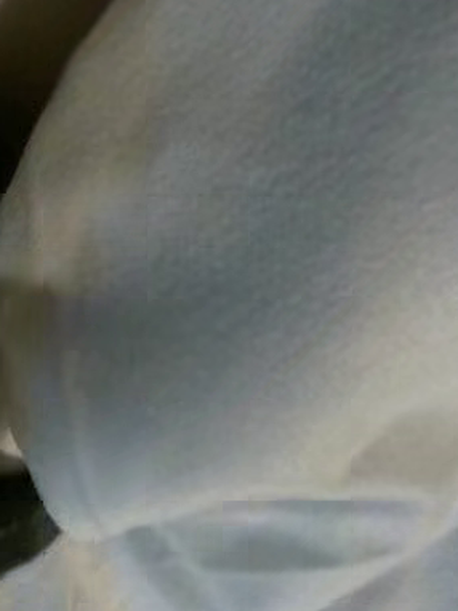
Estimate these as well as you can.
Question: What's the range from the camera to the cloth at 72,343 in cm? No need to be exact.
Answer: About 7 centimetres from the camera.

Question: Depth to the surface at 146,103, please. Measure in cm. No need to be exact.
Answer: It's about 6 centimetres away.

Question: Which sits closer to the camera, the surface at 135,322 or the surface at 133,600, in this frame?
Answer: The nearer one is the surface at 135,322.

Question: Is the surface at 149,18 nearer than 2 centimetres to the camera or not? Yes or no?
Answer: no

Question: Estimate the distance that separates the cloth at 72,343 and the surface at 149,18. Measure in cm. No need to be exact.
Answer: Looks like 3 centimetres.

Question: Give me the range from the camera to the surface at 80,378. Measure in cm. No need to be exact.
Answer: The camera is 7 centimetres from the surface at 80,378.

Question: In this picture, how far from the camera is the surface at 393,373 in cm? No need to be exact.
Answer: That's 6 centimetres.

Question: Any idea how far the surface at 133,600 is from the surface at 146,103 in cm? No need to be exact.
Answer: Close to 9 centimetres.

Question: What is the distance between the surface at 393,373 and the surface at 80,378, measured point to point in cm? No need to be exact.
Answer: Looks like 3 centimetres.

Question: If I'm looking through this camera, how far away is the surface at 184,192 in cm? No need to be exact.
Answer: Its depth is about 6 centimetres.

